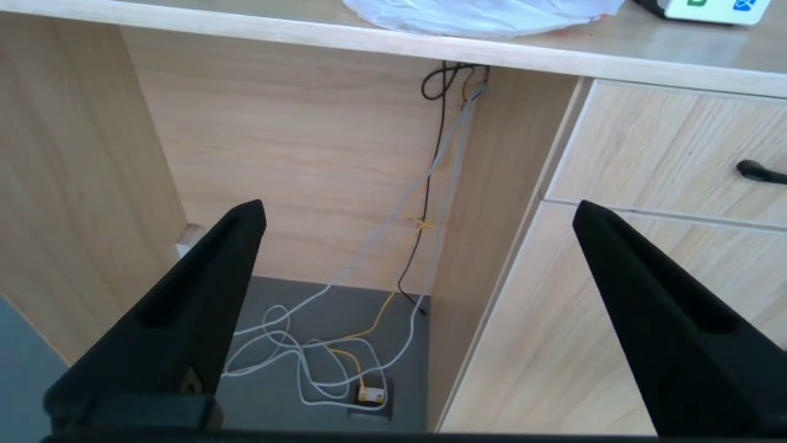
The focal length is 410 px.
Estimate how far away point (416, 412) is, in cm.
103.3
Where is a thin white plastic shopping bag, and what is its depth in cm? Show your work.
Pixel: (444, 17)
Edges: (362, 18), (598, 18)
Apparent span = 598 - 362 = 236 px
Actual span ≈ 18.8 cm
Depth = focal length * actual span / apparent span = 410 * 18.8 / 236 = 32.7 cm
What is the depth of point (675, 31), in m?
0.39
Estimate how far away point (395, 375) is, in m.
1.09
